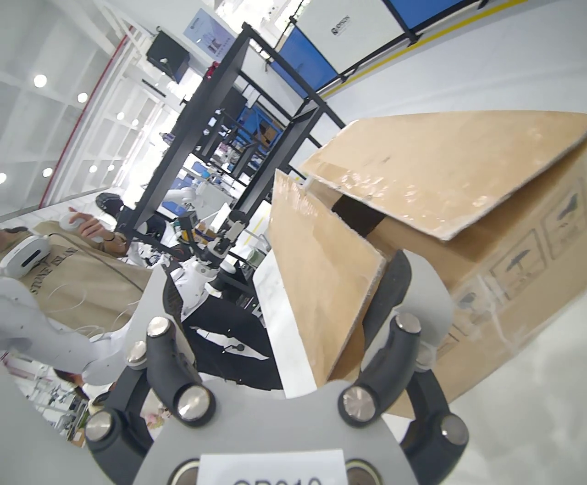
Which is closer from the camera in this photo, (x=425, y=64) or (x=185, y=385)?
(x=185, y=385)

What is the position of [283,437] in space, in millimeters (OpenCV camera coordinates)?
(0, 46, 51)

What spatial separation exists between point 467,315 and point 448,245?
0.049 m

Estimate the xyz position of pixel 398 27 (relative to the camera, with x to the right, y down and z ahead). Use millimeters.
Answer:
(1218, -2314, 2140)

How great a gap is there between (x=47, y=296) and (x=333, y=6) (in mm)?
3629

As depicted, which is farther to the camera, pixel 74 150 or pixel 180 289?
pixel 74 150

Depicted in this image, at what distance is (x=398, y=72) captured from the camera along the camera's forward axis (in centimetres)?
207.9

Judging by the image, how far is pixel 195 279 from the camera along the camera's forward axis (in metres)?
0.537

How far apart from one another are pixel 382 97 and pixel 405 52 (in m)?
0.729

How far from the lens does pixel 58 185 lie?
4.047 m

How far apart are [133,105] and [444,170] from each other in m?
6.195

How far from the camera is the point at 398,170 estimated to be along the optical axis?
0.613 feet

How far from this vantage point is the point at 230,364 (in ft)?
3.236

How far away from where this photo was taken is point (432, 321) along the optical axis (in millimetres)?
75

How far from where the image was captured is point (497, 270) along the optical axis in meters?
0.131

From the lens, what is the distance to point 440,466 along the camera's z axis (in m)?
0.056

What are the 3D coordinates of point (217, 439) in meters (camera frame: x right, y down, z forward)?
(-0.016, 0.046, 0.051)

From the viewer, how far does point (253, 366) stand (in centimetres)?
105.8

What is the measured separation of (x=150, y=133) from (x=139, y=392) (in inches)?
239.57

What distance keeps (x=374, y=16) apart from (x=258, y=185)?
9.047 ft

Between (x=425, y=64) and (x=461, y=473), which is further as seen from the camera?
(x=425, y=64)

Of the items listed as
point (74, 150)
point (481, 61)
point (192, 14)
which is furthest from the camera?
point (74, 150)

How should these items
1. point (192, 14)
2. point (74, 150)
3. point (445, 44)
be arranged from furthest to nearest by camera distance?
point (74, 150), point (192, 14), point (445, 44)
